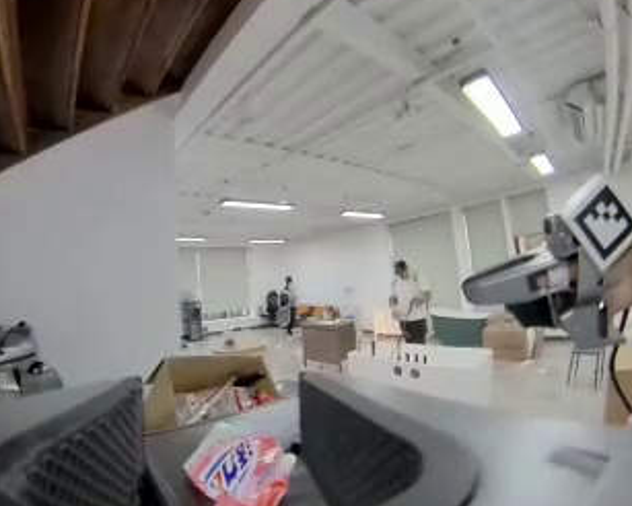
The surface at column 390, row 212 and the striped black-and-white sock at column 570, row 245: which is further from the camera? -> I don't see the striped black-and-white sock anywhere in the frame.
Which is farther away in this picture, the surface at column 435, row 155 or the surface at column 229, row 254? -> The surface at column 229, row 254 is further.
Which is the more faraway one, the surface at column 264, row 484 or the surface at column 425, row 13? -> The surface at column 425, row 13 is further.
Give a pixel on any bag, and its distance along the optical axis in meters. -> column 239, row 472, 0.48 m
